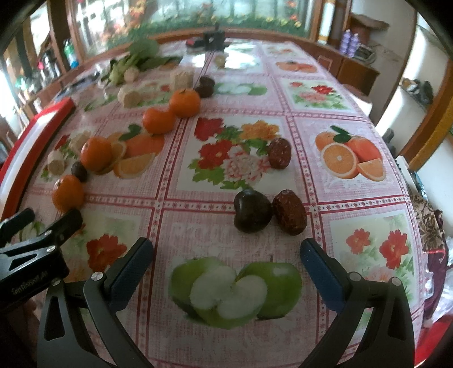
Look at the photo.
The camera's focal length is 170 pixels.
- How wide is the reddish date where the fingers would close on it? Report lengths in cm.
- 2.1 cm
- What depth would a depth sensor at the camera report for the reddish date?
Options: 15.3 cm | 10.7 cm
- 10.7 cm
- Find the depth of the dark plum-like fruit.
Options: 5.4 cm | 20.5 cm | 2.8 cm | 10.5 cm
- 10.5 cm
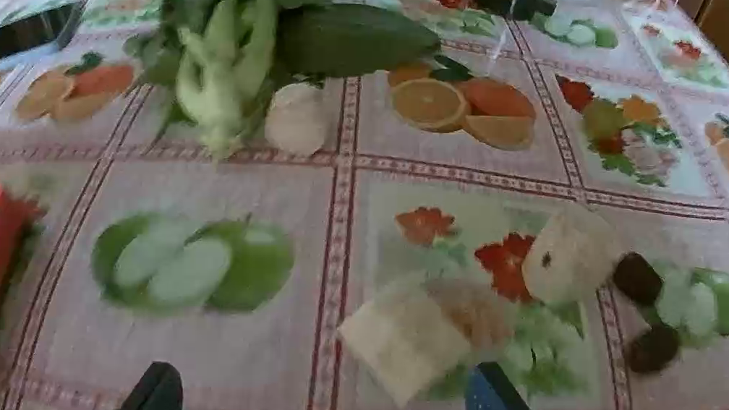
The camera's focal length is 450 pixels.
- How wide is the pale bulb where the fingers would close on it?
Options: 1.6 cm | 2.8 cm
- 2.8 cm
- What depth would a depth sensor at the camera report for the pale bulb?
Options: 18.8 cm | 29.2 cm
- 18.8 cm
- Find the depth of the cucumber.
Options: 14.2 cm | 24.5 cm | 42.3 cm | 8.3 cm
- 24.5 cm
